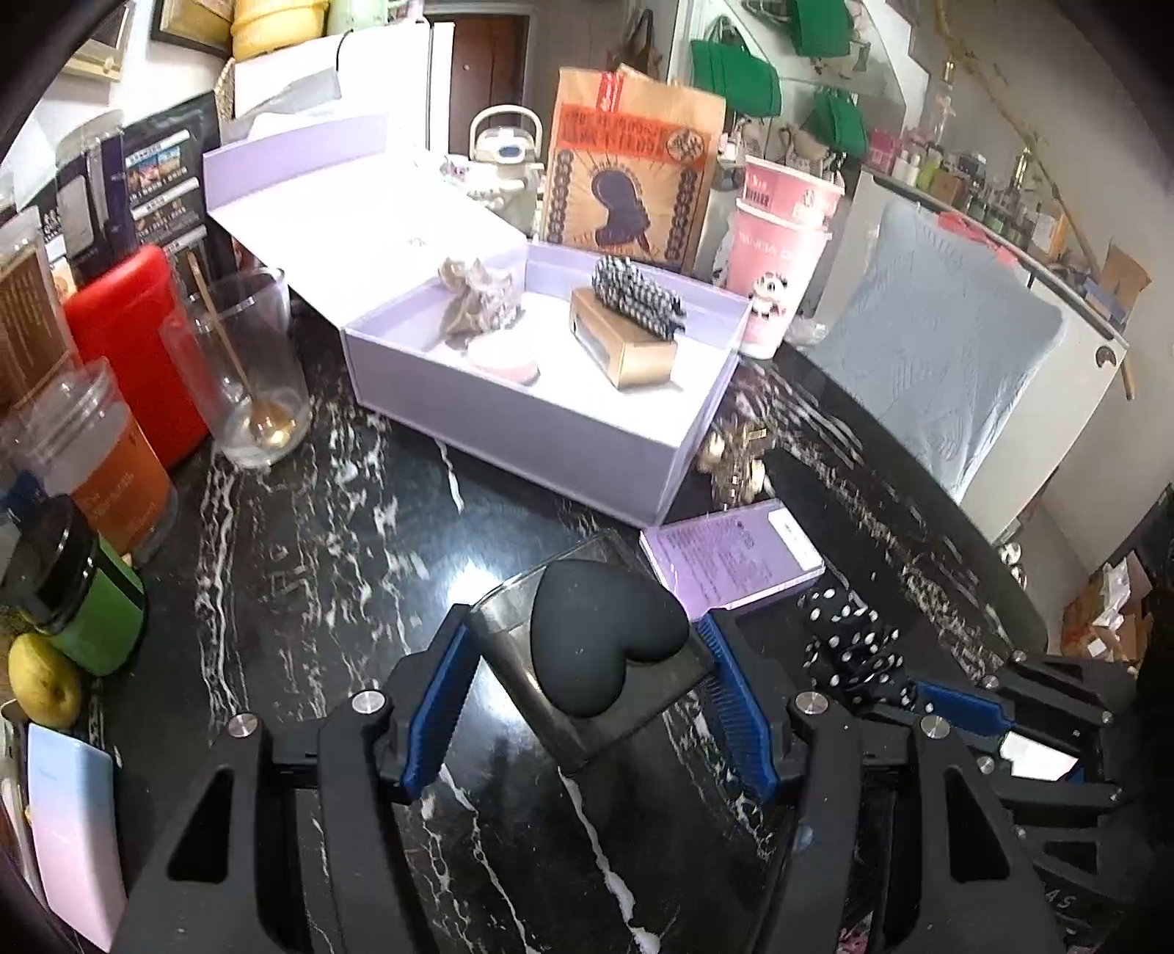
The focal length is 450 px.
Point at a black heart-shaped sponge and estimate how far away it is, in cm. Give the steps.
Pixel: (596, 617)
Endpoints: (546, 568), (625, 665)
Span in the image = √((625 - 546)² + (665 - 568)²) = 125 px
Actual span ≈ 2.6 cm
Depth = focal length · actual span / span in the image = 450 · 2.6 / 125 = 9.4 cm
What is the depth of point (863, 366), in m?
0.735
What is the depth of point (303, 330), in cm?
35.7
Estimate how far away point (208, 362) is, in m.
0.169
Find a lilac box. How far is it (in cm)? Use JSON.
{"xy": [360, 230], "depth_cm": 28.7}
